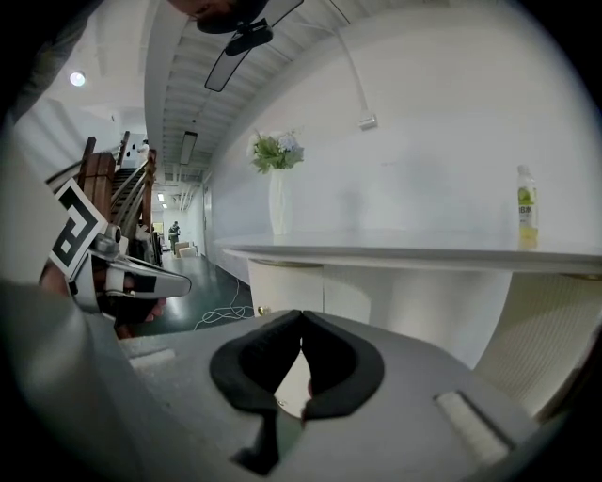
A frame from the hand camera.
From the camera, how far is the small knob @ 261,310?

30.3 centimeters

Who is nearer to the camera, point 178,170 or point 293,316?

point 293,316

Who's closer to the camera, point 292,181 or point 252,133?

point 292,181

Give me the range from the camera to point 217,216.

234.1 centimeters

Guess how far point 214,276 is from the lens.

225.7 centimeters

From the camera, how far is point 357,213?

68.9 centimeters

